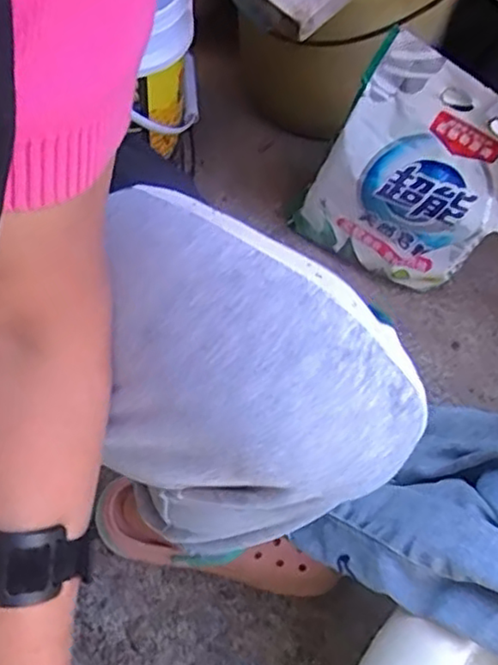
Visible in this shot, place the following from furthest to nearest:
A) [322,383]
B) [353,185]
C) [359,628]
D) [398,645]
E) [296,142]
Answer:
1. [296,142]
2. [353,185]
3. [359,628]
4. [398,645]
5. [322,383]

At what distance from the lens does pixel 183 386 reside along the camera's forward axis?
0.296 meters

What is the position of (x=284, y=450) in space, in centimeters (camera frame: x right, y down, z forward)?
(1.5, 4.9, 27.5)

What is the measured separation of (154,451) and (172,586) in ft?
1.298

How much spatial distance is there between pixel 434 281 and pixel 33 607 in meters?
0.646

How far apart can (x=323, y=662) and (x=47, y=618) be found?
43.2cm

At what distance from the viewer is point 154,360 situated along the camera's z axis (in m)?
0.304

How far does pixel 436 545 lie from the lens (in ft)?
1.449

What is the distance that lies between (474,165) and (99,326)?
0.532m

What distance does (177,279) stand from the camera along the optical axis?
1.005 feet

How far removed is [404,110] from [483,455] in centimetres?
37.0

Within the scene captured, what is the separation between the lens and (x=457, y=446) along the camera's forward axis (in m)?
0.517

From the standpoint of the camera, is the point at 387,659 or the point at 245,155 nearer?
the point at 387,659

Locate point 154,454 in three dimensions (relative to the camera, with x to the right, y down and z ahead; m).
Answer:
(-0.047, 0.061, 0.326)

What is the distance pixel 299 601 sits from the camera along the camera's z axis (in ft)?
2.223

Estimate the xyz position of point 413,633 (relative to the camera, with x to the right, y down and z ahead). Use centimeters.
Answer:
(11.2, 20.6, 44.9)

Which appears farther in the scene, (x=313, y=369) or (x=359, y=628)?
(x=359, y=628)

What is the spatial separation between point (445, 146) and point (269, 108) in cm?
27.7

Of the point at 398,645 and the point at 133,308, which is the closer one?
the point at 133,308

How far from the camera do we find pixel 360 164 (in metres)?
0.722

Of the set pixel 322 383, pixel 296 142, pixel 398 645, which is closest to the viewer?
pixel 322 383

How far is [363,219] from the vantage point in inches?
30.33

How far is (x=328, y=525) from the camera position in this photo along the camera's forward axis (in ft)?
1.705
